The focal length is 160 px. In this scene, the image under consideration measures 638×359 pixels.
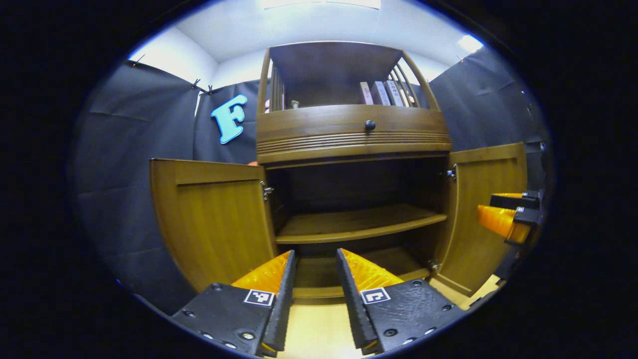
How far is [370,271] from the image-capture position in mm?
86

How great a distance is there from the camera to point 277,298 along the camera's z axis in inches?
2.28

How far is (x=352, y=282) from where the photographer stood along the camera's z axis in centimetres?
7.6

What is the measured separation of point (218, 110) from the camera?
557mm

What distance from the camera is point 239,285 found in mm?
68

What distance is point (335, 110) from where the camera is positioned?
223mm

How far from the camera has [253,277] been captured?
81 millimetres

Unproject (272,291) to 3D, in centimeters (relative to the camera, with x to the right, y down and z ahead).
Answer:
(-2.5, 7.0, 6.6)

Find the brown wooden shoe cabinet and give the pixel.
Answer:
[351,135]

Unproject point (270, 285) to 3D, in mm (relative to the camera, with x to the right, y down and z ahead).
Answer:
(-28, 71, 72)

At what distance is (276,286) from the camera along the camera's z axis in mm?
72
